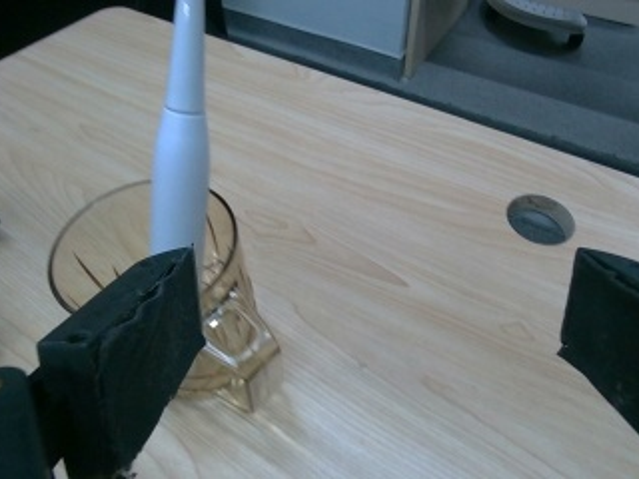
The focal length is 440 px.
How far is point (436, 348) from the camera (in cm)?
26.2
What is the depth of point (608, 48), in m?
1.578
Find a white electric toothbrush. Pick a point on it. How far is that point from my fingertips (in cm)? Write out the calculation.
Where the fingertips would meet: pixel (379, 264), depth ~ 11.2 cm
White electric toothbrush: pixel (182, 144), depth ~ 17.2 cm
Forward = object depth - fingertip depth = 17.2 - 11.2 = 6.0 cm
Right of the fingertips ~ -7.3 cm
Down from the fingertips ~ -4.4 cm
Total distance = sqrt(forward**2 + right**2 + down**2) = sqrt(6.0**2 + (-7.3)**2 + (-4.4)**2) = 10.4 cm
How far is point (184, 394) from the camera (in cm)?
23.5
